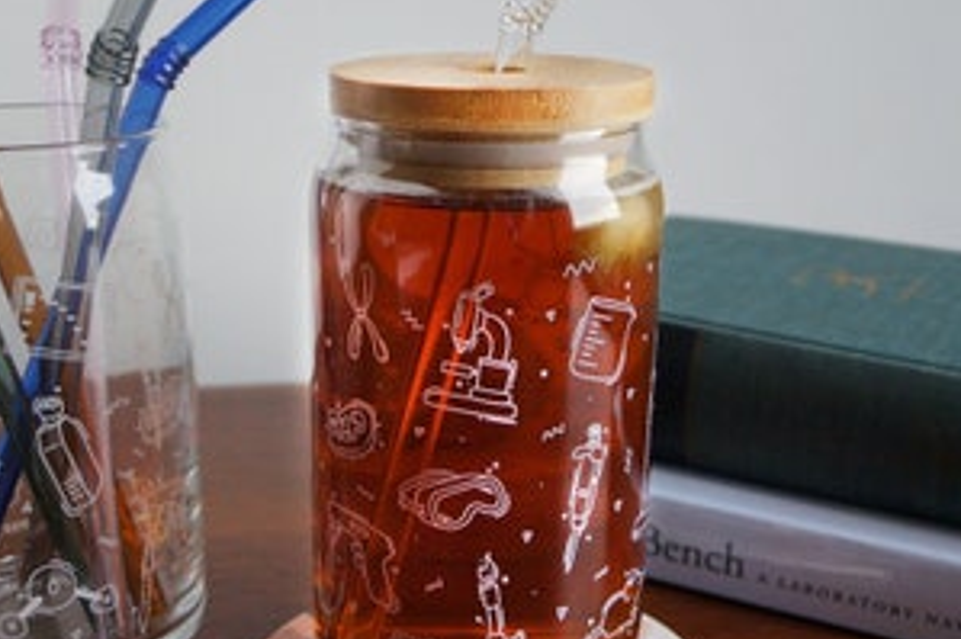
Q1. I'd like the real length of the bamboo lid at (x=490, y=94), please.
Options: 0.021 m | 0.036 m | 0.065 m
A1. 0.065 m

